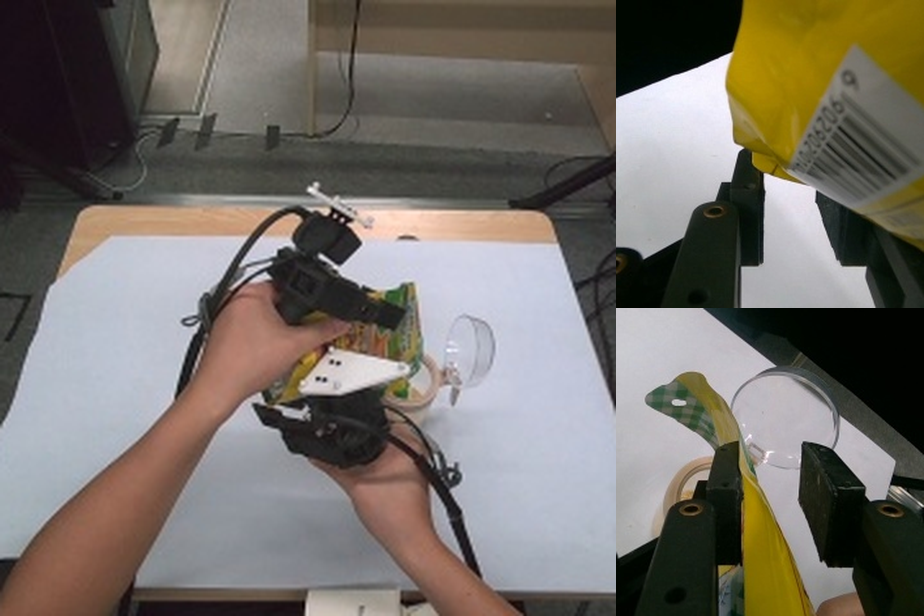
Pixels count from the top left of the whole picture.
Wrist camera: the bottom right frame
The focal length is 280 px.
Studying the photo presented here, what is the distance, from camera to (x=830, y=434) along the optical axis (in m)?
0.201

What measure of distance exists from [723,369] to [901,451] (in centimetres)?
145.9

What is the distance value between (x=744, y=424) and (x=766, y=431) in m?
0.018

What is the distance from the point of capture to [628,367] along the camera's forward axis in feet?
1.071

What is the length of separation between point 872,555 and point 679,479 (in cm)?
16.4

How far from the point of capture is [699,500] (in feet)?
0.244

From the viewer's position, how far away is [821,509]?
86 millimetres

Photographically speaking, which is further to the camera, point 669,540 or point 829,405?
point 829,405

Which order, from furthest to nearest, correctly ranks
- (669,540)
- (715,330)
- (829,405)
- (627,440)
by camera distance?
(715,330)
(627,440)
(829,405)
(669,540)

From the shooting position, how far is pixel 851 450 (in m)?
0.445

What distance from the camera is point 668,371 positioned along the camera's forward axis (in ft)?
1.153

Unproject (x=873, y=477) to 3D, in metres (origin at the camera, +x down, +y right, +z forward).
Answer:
(0.023, 0.156, 0.443)

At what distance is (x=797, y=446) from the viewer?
8.64 inches

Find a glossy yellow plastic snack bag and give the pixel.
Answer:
[764,546]

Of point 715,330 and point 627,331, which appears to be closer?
point 627,331

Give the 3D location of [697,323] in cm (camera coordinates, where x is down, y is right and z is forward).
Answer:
(-20.4, -10.6, 40.7)

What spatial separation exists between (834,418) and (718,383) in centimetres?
23.3

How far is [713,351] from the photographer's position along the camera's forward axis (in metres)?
0.399
